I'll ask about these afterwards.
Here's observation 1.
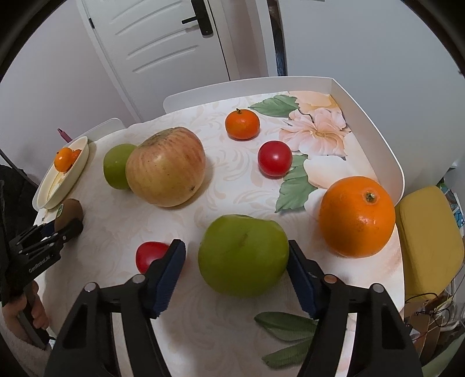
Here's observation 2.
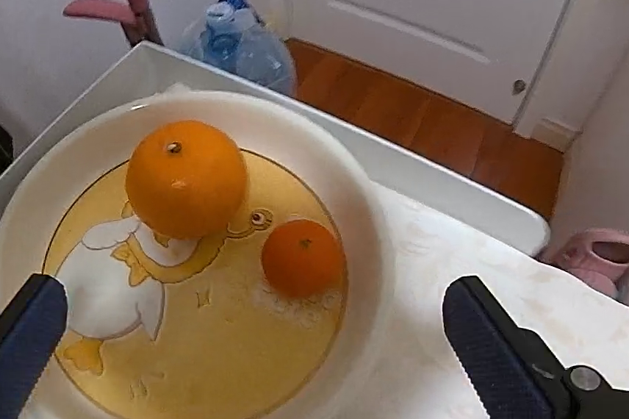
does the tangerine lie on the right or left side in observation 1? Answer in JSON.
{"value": "right"}
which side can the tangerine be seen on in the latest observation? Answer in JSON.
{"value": "left"}
